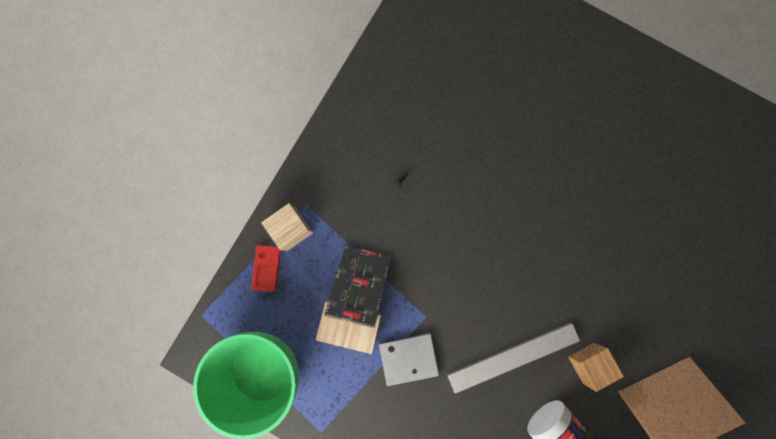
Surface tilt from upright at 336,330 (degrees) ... 90 deg
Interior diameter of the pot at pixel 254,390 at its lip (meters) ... 0.126m
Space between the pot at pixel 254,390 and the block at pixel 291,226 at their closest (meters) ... 0.119m
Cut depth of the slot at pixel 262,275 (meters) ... 0.004m
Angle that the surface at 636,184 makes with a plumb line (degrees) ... 90 deg
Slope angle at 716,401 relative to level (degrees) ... 32 deg
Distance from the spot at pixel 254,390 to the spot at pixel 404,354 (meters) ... 0.234m
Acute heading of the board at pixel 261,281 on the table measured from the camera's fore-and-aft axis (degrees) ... 5 deg
